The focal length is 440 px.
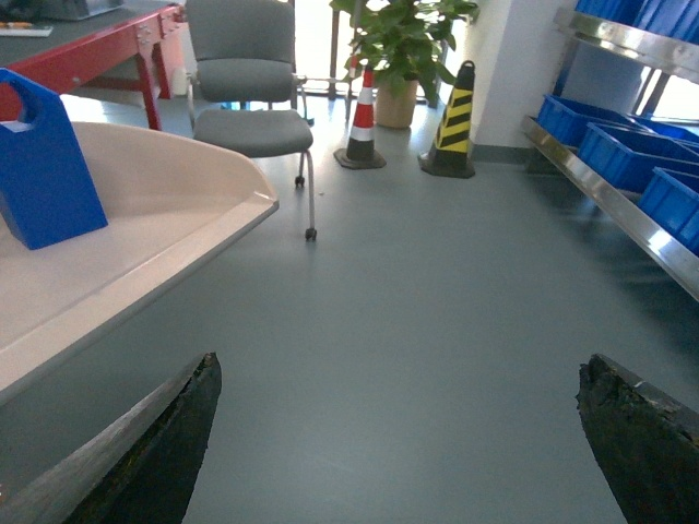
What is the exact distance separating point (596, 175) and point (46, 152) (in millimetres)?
2047

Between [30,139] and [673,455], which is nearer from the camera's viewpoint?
[673,455]

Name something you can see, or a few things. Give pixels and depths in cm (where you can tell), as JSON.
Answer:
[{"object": "potted plant", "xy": [399, 45]}, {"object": "striped cone", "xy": [453, 109], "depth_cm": 238.2}, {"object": "shelf", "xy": [612, 209], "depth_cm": 175.3}, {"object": "grey chair", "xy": [246, 98]}]

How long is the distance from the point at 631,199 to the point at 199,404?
1996 mm

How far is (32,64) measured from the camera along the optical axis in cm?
104.1

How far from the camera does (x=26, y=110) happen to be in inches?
9.86

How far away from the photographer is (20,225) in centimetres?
24.3

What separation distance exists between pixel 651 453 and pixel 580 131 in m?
2.351

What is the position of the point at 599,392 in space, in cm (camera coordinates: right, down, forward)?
(5.0, 2.5, 8.9)

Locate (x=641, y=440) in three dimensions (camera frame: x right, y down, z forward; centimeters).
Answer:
(5.1, 3.0, 7.8)

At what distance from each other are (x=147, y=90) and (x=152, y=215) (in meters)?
1.666

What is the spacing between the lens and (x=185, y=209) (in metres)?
0.295

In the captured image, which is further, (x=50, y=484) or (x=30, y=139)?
(x=30, y=139)

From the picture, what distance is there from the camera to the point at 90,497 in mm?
60

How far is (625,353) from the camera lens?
152.5 cm

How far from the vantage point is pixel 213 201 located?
0.972 feet

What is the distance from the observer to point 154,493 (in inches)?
2.87
